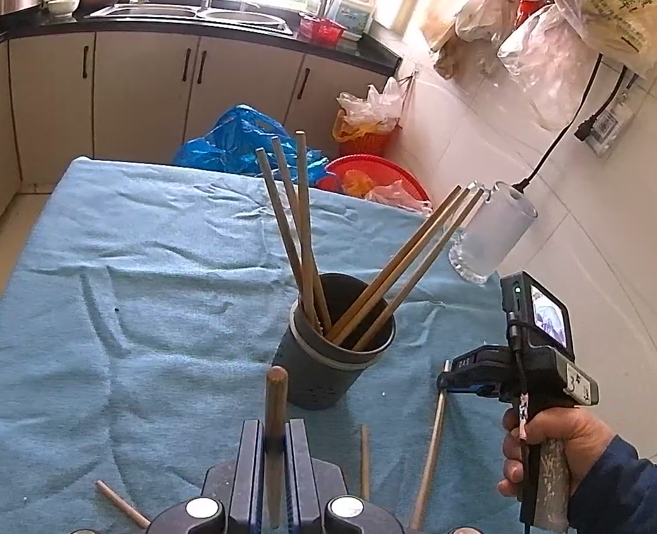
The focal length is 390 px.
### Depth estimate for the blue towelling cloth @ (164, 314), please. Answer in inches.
It's roughly 13.8 in from the lens.

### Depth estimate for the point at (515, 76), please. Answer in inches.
It's roughly 24.5 in from the lens.

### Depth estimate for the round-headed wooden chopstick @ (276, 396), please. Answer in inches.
It's roughly 4.8 in from the lens.

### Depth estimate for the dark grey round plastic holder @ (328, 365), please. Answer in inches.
It's roughly 11.2 in from the lens.

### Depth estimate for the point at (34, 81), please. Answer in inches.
It's roughly 39.8 in from the lens.

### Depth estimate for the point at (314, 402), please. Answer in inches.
It's roughly 13.0 in from the lens.

